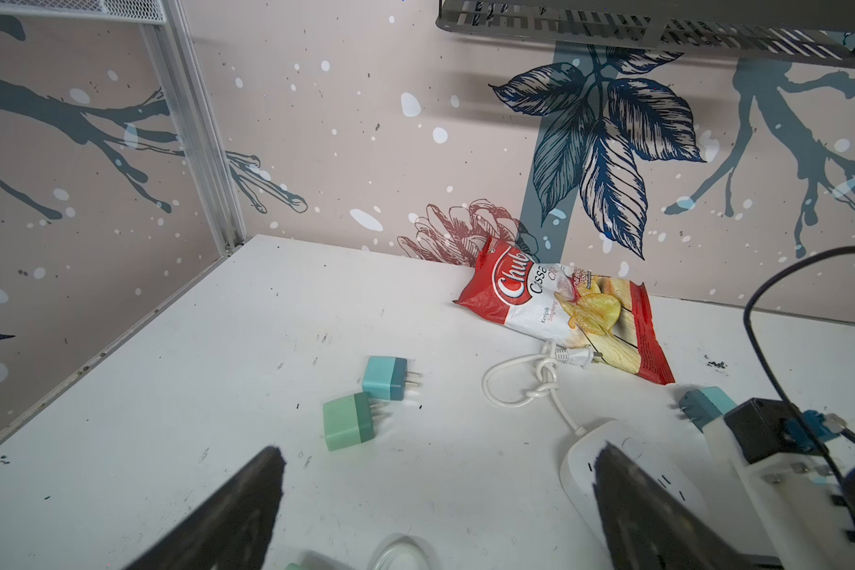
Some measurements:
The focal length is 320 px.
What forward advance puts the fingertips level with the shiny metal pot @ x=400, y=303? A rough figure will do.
This photo doesn't show any shiny metal pot.
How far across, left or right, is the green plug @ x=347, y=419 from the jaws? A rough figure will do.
left by 3 in
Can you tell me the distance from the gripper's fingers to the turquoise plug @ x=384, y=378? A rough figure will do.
11 in
